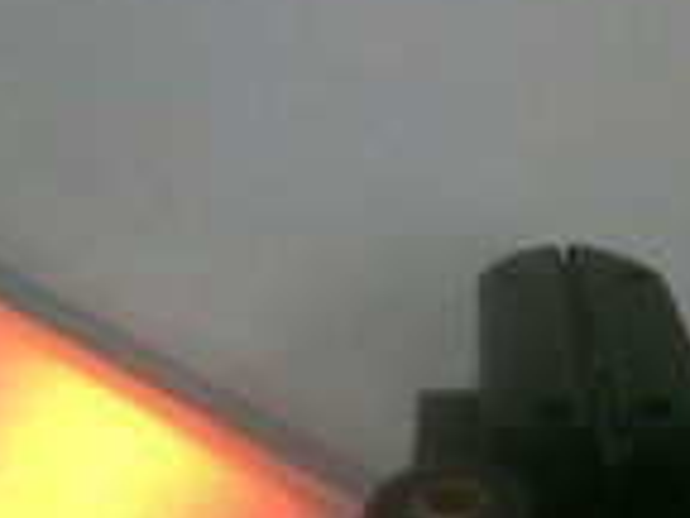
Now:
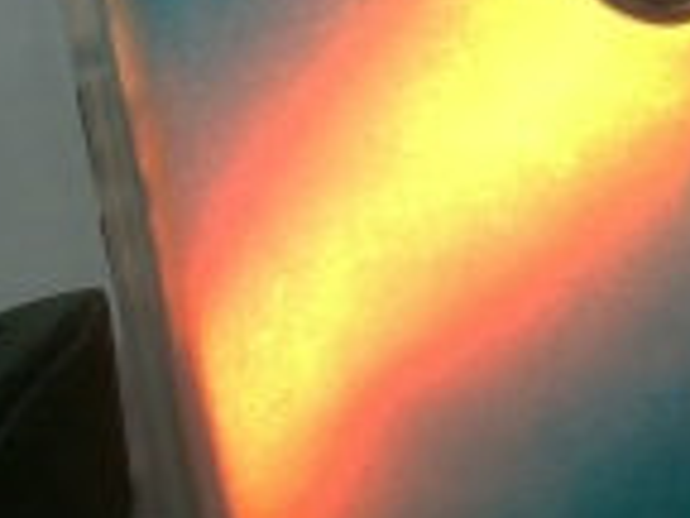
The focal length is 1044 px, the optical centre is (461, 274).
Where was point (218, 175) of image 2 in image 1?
out of view
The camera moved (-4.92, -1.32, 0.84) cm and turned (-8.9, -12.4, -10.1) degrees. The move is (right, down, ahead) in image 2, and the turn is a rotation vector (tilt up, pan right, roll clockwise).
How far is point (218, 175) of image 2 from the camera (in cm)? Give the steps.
Same point in image 1: out of view, so can't triangulate
Depth by eye ≈ 9.4 cm
